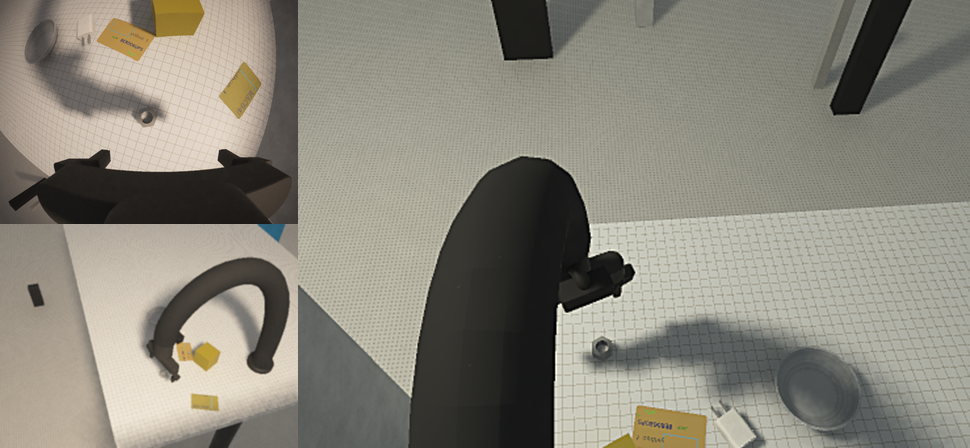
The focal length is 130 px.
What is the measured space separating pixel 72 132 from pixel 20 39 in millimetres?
336

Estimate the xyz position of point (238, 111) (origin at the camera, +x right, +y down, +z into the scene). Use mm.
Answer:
(146, -1, 179)

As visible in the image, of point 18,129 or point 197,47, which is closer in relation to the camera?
point 197,47

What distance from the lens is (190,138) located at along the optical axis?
0.618 ft

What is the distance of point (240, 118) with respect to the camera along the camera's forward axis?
180mm

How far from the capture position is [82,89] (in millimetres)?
195

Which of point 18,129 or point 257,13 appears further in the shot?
point 18,129

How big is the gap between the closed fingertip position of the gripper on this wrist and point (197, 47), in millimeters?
169

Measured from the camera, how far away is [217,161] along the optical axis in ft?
0.614

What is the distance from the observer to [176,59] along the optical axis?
0.183 m

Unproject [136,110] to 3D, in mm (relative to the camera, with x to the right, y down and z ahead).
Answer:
(-19, -3, 191)

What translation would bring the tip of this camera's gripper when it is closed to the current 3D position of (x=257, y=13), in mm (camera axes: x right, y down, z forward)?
(228, -259, 52)

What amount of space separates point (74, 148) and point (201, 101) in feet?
0.743

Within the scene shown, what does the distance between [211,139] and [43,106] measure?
1.023 ft

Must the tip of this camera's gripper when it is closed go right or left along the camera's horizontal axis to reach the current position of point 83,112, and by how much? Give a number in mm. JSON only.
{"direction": "left", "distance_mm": 122}

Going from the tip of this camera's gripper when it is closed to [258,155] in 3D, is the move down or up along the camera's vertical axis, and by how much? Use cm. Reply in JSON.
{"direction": "down", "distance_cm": 15.3}

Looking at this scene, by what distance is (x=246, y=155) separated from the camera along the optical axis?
0.183 meters

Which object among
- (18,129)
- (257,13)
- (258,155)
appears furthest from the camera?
(258,155)

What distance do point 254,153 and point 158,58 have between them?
0.784ft

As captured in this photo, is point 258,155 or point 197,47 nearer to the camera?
point 197,47

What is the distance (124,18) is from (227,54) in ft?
0.605

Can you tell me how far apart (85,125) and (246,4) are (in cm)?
41.0

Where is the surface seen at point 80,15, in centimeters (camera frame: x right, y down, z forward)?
(-13.8, -19.4, 18.8)

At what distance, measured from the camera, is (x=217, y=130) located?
185 millimetres

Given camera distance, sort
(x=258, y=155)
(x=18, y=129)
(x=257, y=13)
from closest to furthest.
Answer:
1. (x=257, y=13)
2. (x=18, y=129)
3. (x=258, y=155)

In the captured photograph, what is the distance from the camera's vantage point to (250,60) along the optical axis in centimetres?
17.2

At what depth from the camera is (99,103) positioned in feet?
0.639
